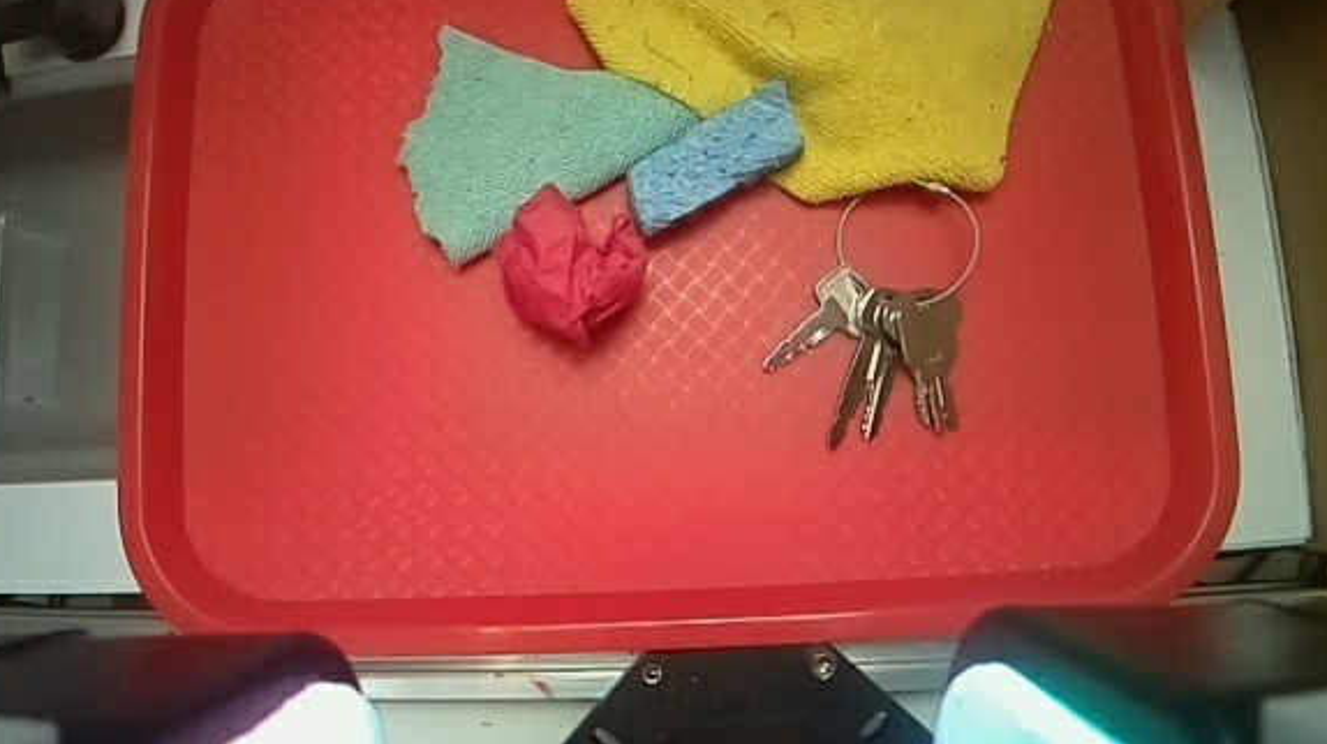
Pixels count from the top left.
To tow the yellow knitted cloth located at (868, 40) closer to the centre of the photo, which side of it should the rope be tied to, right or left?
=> left
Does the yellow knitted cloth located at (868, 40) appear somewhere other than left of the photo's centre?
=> yes
